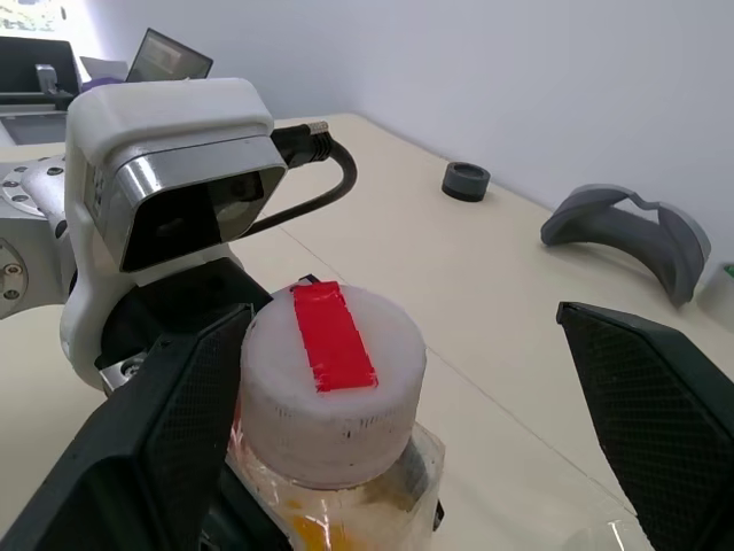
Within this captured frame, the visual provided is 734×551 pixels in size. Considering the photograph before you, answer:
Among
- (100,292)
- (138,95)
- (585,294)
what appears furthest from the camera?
(585,294)

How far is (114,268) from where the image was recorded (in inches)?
5.13

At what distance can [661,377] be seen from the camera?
0.226 feet

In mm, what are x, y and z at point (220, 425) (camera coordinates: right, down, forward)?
(-25, 26, 79)

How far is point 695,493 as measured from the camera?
0.062m

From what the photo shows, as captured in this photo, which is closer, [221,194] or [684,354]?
[684,354]

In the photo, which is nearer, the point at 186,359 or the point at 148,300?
the point at 186,359

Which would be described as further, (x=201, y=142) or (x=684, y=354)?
(x=201, y=142)

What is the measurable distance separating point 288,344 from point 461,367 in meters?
0.296

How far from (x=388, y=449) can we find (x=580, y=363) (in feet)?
0.146

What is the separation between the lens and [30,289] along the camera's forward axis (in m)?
0.173

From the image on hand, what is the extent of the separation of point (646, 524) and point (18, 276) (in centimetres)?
20.5

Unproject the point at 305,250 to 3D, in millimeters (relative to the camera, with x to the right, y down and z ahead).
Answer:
(-56, -26, 467)

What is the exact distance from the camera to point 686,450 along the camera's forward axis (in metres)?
0.063

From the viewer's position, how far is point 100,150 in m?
0.093

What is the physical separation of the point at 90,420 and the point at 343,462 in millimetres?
47

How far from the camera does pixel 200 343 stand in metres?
0.076

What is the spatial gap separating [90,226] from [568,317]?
120 mm

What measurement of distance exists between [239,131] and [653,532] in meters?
0.114

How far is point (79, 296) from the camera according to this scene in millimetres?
139

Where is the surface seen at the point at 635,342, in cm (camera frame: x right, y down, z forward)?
(4.7, 1.1, 7.5)

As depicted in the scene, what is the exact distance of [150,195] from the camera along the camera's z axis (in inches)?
3.62

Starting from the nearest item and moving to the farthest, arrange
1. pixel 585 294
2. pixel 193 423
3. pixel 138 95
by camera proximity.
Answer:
pixel 193 423
pixel 138 95
pixel 585 294
